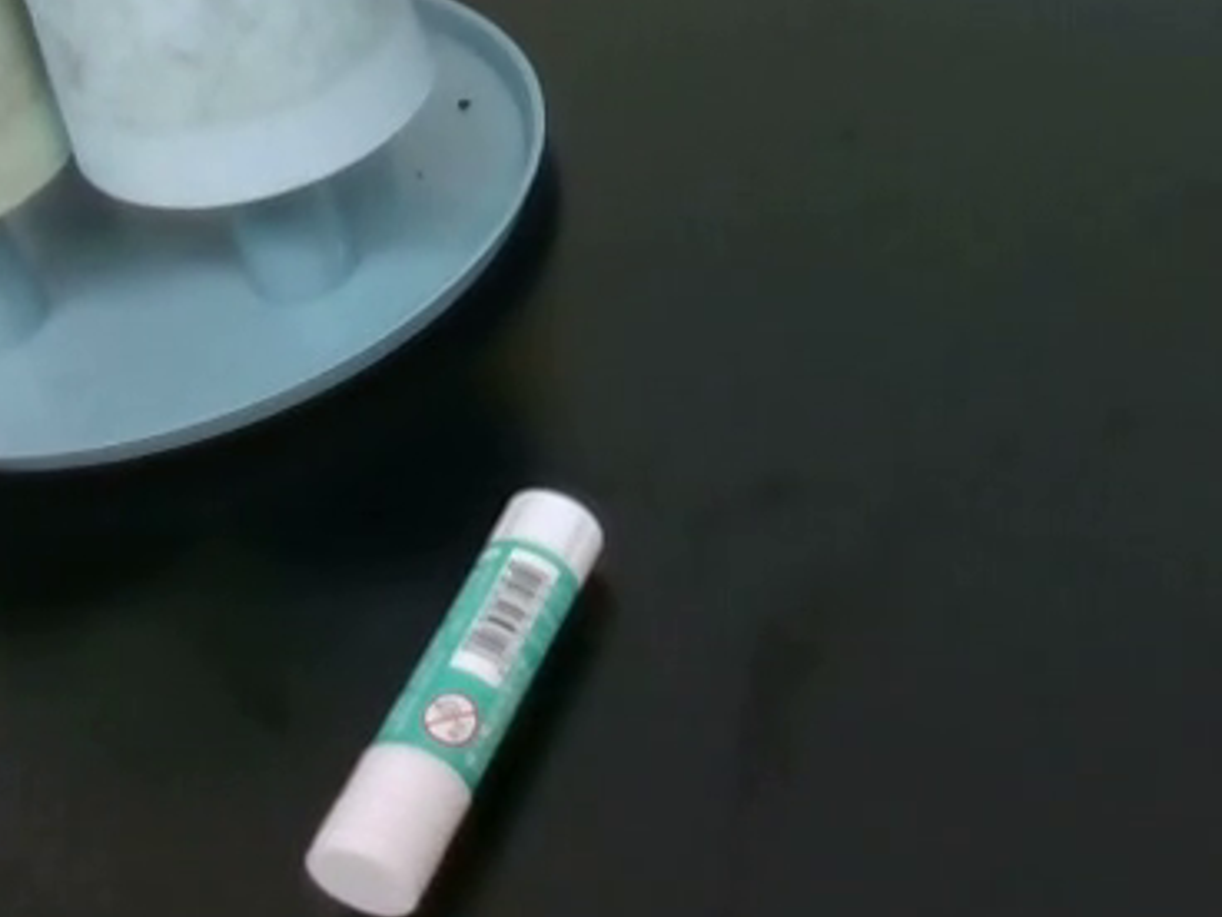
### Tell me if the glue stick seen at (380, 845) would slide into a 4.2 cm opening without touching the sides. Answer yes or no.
yes

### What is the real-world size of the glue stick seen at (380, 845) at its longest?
Best guess, 7.6 cm.

